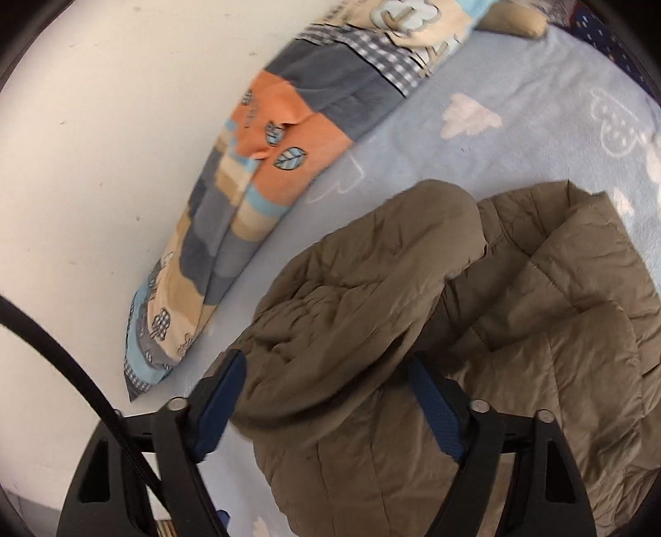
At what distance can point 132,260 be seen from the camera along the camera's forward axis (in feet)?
2.953

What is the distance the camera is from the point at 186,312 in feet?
1.898

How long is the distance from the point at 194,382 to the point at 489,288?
768 mm

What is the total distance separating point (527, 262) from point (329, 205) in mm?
310

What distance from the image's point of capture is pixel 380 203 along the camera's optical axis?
332 mm

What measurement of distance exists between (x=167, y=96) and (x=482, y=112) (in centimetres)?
81.2

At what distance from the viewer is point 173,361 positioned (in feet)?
2.115

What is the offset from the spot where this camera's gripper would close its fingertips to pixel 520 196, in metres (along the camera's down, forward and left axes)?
(-0.117, 0.041, -0.176)

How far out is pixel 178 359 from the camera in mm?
647

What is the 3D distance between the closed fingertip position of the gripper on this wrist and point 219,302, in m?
0.525

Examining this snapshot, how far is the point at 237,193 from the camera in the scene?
1.405 feet

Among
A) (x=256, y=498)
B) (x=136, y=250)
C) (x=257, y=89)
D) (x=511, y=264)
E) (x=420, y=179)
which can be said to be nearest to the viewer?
(x=511, y=264)

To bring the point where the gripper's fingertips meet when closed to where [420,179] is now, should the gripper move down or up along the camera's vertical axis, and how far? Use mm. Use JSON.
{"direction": "up", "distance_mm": 175}

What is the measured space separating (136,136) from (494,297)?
3.179ft

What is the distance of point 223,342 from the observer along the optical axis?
55.4 centimetres

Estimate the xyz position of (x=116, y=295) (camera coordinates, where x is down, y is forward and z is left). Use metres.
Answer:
(0.050, 0.886, 0.973)

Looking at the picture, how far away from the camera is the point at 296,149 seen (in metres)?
0.368

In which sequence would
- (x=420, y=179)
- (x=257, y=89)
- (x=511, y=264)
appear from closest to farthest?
(x=511, y=264) < (x=420, y=179) < (x=257, y=89)

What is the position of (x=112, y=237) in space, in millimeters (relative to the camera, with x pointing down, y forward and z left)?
(-200, 771, 890)

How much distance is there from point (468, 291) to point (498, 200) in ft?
0.302

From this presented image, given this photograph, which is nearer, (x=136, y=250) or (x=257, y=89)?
(x=257, y=89)

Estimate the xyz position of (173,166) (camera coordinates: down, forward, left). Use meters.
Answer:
(-0.408, 0.693, 0.524)

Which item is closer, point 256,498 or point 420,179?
point 420,179

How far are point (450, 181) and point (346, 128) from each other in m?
0.190

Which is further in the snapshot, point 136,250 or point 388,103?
point 136,250

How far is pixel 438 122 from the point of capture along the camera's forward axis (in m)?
0.285

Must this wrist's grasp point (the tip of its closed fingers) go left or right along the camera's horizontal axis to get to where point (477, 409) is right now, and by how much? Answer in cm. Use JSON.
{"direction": "right", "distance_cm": 4.8}
